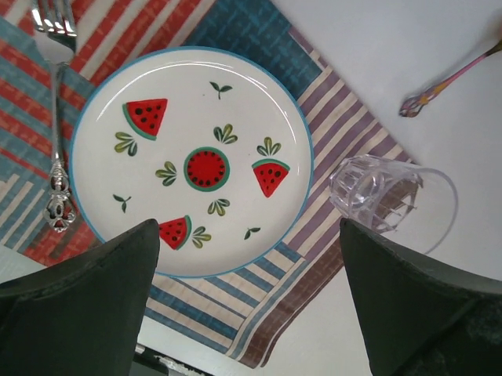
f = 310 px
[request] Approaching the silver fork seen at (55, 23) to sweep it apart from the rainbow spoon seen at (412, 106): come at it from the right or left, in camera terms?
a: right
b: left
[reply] a
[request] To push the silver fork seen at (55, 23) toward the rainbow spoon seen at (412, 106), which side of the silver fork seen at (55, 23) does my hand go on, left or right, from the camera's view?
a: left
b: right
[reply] a
